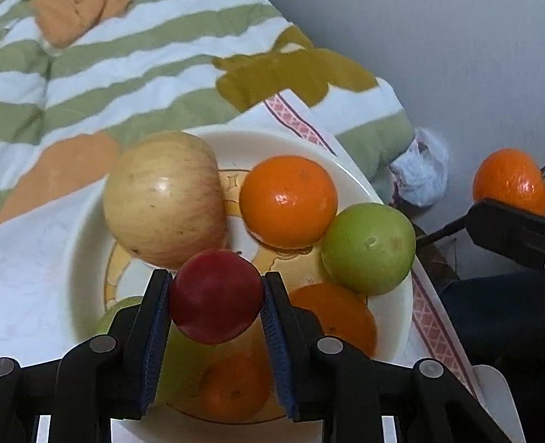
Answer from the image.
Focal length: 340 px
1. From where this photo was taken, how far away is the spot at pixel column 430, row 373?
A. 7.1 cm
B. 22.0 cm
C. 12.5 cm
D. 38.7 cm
A
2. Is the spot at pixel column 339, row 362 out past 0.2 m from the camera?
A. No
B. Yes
A
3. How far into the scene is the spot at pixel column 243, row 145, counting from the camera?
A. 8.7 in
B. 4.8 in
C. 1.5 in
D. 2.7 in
A
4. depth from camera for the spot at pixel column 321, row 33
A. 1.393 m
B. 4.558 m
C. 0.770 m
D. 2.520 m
C
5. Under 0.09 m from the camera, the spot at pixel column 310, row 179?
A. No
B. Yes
A
